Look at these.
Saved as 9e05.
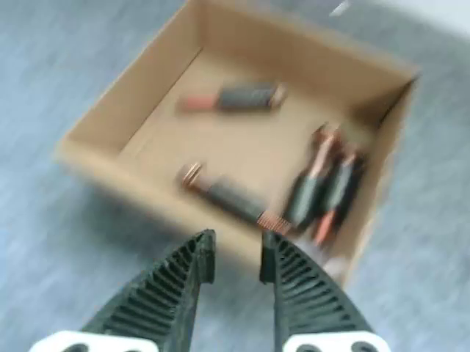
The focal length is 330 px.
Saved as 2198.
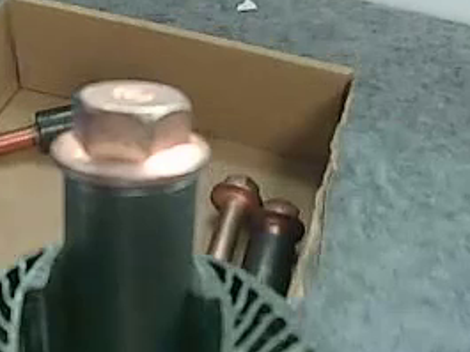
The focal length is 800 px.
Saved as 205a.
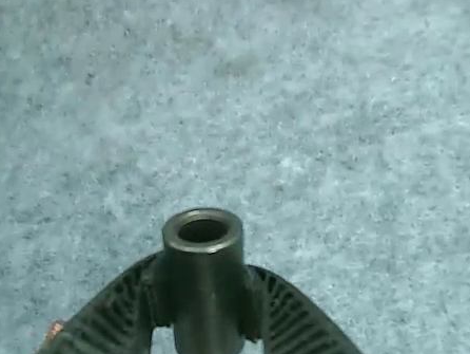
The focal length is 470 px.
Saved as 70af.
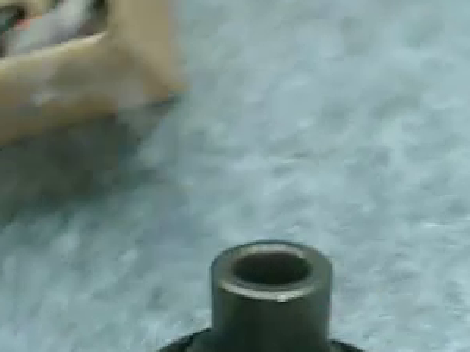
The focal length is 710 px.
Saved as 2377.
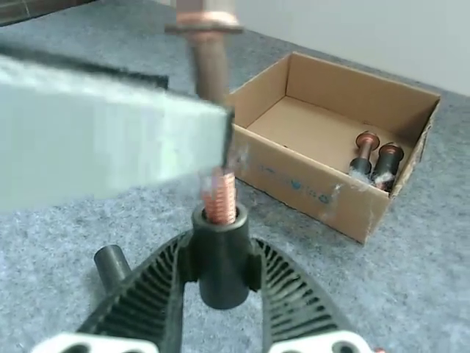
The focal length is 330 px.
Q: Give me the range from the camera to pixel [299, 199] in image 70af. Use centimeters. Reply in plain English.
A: Approximately 21.6 cm.
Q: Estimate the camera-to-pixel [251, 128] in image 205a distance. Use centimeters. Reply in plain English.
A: Approximately 16.9 cm.
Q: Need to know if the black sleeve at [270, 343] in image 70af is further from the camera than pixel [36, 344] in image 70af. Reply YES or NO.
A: NO
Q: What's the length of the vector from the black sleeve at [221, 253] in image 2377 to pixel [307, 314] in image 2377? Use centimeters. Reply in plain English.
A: I get 3.2 cm.
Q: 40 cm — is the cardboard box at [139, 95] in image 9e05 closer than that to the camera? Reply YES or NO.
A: YES
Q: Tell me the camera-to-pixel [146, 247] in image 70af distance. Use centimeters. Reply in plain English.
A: It's roughly 23.0 cm from the lens.
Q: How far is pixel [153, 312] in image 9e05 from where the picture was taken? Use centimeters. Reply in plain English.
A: Around 8.3 cm.
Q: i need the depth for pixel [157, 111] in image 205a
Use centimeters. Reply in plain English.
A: Roughly 17.5 cm from the viewpoint.
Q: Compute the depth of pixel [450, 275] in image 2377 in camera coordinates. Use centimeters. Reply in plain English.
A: Depth: 22.0 cm.
